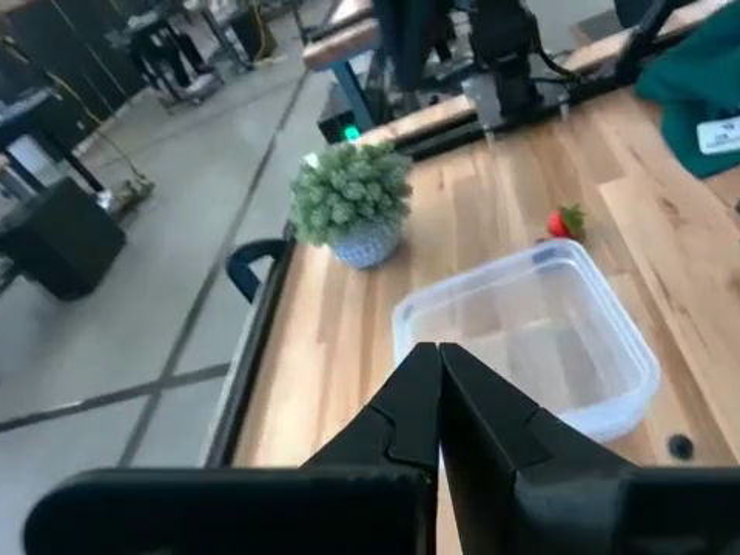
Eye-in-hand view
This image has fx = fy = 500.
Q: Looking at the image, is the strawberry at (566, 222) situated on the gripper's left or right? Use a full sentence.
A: The strawberry at (566, 222) is positioned to the gripper's right.
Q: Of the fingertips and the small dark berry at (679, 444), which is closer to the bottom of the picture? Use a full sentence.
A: The small dark berry at (679, 444) is closer to the bottom edge than the fingertips.
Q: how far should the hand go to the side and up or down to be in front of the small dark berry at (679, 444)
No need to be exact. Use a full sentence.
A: You point straight at the small dark berry at (679, 444) after moving 17 cm to the right and 15 cm down.
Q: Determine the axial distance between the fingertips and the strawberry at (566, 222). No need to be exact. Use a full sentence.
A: Only counting the approach direction, the strawberry at (566, 222) is forward of the fingertip plane by 38 cm.
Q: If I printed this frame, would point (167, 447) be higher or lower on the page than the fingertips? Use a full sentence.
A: Point (167, 447) is lower in the frame.
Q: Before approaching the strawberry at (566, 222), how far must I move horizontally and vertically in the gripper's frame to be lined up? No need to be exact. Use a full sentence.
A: The sideways and vertical offset from the gripper's axis to the strawberry at (566, 222) is 15 cm to the right and 6 cm down.
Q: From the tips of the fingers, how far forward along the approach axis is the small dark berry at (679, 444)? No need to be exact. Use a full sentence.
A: The fingertips would come level with the small dark berry at (679, 444) after a forward move of 17 cm.
